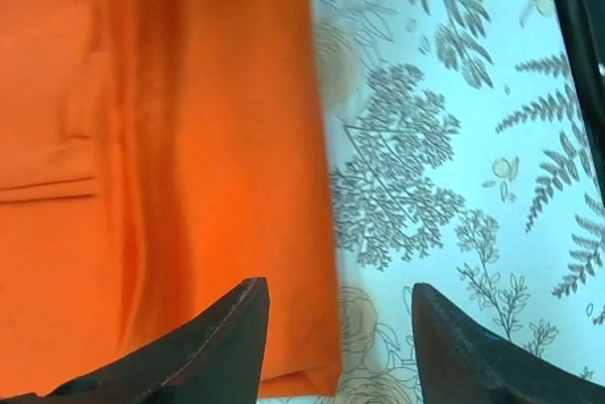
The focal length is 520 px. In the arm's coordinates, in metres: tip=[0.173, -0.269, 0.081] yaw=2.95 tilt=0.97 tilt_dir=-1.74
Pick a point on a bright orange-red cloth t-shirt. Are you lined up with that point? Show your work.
Bright orange-red cloth t-shirt: pixel (129, 163)
Where the gripper would land, going straight down: (342, 289)
Error right in the picture ≈ -0.080 m
Error up in the picture ≈ 0.047 m
Picture right, in the arm's axes = (cos(yaw), sin(yaw)) = (cos(2.95), sin(2.95)) = (-0.982, 0.190)
Picture up, in the arm's axes = (-sin(yaw), cos(yaw)) = (-0.190, -0.982)
Move = error right × picture right + error up × picture up = -0.080 × (-0.982, 0.190) + 0.047 × (-0.190, -0.982) = (0.070, -0.061) m
Target = tip + move = (0.173, -0.269) + (0.070, -0.061) = (0.243, -0.330) m
Length of the move = √(0.070² + (-0.061)²) = 0.093 m
Lined up (within 0.02 m)? 0.093 ≥ 0.02, so no
